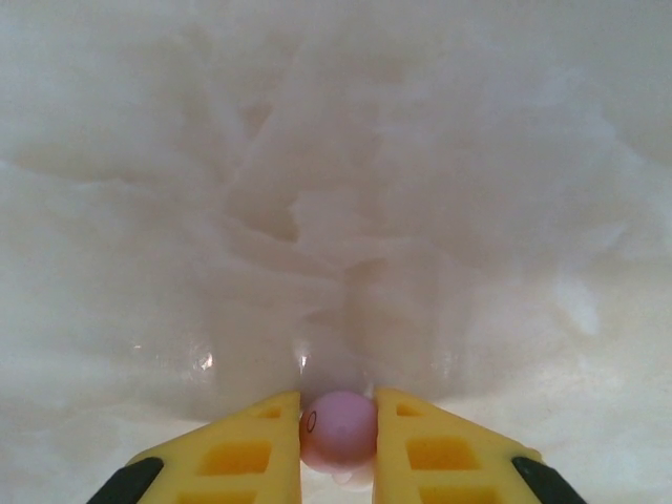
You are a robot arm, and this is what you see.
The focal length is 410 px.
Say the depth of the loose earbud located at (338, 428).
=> Maybe 3.2 inches.
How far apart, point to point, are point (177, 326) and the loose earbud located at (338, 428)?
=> Around 1.5 inches, point to point.
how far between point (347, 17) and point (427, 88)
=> Best guess: 0.7 inches.
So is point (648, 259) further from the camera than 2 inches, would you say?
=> Yes.
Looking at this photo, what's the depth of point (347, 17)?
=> The camera is 2.6 inches from point (347, 17).
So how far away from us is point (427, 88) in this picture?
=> It's about 2.8 inches away.
